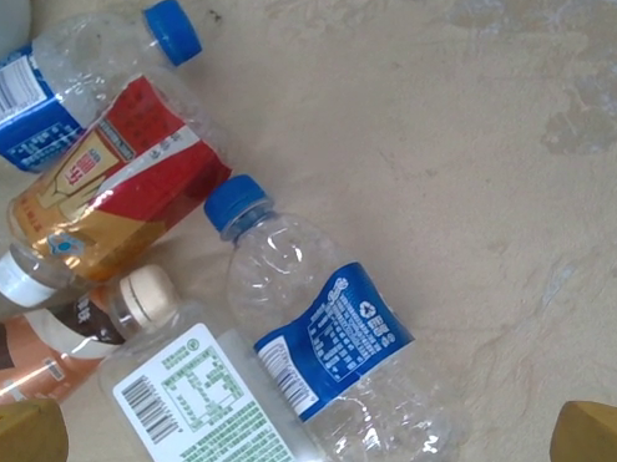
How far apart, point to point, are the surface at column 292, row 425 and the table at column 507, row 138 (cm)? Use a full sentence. A straight line from the surface at column 292, row 425 to the table at column 507, row 138 would be 17.4 cm long.
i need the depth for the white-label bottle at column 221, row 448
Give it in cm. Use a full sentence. The white-label bottle at column 221, row 448 has a depth from the camera of 20.3 cm.
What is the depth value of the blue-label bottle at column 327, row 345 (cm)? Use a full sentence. The distance from the camera to the blue-label bottle at column 327, row 345 is 19.9 cm.
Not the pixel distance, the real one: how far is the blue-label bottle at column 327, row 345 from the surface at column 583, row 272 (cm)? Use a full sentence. Taking depth into account, the blue-label bottle at column 327, row 345 and the surface at column 583, row 272 are 13.1 cm apart.
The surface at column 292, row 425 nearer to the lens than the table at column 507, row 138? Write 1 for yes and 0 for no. 1
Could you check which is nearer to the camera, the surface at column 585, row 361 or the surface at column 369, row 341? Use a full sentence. Between the surface at column 585, row 361 and the surface at column 369, row 341, the one more in the foreground is the surface at column 369, row 341.
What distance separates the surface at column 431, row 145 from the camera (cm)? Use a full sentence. The estimated depth of the surface at column 431, row 145 from the camera is 25.5 cm.
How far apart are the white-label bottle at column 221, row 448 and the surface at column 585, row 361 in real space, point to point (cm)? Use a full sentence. From the white-label bottle at column 221, row 448 to the surface at column 585, row 361 it is 17.0 cm.
